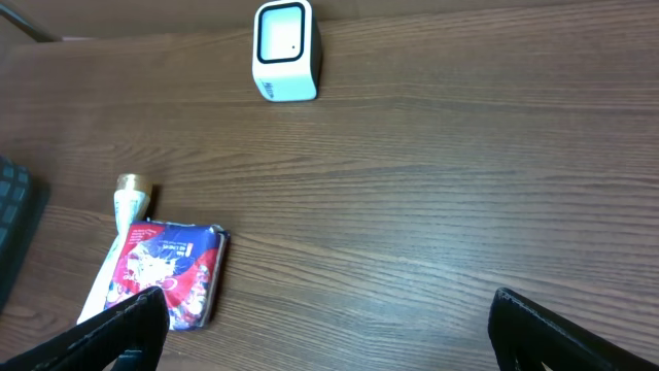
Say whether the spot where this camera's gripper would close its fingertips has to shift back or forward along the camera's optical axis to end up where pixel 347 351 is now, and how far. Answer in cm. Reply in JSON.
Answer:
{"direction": "forward", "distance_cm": 27.4}

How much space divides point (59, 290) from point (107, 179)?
18.3cm

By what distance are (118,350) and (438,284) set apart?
1.143 ft

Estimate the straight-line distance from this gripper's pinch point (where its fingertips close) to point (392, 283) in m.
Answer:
0.308

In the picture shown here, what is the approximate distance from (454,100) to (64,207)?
0.653m

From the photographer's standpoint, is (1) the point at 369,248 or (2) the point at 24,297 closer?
(1) the point at 369,248

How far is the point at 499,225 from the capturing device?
374 mm

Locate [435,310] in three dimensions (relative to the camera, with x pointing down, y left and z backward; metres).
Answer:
(0.137, -0.118, -0.360)

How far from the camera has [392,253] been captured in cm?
39.5

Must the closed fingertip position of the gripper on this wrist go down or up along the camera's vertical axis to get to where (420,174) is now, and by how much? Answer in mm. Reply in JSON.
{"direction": "up", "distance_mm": 46}

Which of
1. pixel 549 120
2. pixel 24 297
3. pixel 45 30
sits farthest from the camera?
pixel 45 30

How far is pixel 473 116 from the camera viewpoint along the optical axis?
1.410 feet

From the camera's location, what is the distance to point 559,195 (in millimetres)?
369

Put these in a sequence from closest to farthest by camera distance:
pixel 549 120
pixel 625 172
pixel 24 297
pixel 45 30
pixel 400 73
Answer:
pixel 625 172 → pixel 549 120 → pixel 400 73 → pixel 24 297 → pixel 45 30

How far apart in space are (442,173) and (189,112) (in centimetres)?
42.3

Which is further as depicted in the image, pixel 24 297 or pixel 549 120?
pixel 24 297

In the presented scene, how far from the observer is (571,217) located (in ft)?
1.172

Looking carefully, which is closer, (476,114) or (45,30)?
(476,114)

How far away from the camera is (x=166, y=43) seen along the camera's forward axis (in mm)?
659

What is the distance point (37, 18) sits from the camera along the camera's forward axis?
2.484ft

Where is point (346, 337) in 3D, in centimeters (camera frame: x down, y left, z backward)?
(17.3, -2.3, -37.5)

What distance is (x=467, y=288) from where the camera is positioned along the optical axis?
0.360m

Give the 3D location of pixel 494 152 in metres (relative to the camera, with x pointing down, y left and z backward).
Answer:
(-0.039, -0.205, -0.405)

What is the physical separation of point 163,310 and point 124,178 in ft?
1.523

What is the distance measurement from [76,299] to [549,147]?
678 millimetres

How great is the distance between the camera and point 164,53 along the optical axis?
651 millimetres

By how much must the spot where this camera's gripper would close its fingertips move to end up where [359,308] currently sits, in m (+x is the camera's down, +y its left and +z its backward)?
(0.108, -0.038, -0.287)
